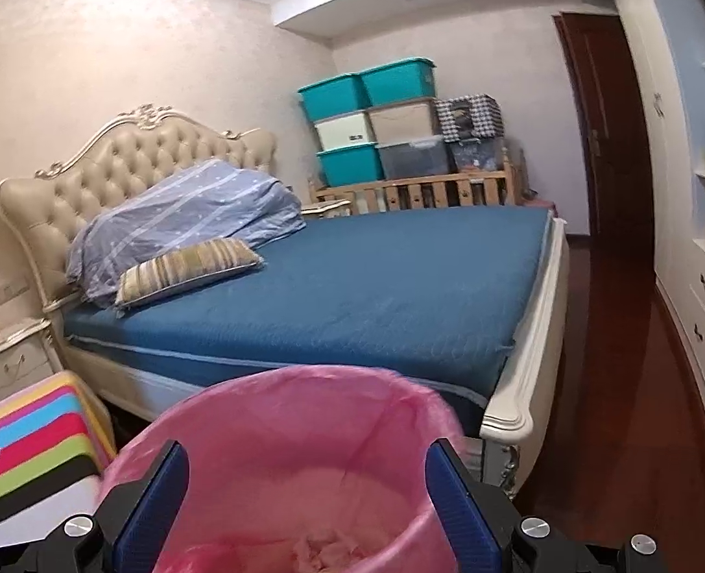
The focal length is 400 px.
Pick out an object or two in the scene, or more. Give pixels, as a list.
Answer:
- paper [331, 550]

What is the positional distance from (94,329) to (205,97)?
198.3 cm

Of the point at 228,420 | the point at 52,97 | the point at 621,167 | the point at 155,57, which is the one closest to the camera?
the point at 228,420

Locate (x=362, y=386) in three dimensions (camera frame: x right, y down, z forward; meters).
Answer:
(0.009, 0.076, 0.301)

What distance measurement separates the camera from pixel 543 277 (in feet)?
3.617

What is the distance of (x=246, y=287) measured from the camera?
1.217 meters

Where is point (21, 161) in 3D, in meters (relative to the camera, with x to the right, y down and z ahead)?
(-1.694, -0.753, 1.509)

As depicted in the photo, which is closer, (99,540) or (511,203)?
(99,540)

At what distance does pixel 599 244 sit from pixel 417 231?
7.726 feet

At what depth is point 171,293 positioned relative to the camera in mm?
1287

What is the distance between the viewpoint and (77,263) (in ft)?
4.757

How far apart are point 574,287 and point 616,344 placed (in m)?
0.774

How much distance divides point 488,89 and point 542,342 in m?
3.324

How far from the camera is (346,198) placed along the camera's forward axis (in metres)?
3.502

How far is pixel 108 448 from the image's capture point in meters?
0.338

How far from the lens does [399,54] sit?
11.841 feet

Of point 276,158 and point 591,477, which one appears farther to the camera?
point 276,158

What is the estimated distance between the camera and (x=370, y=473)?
1.011 feet
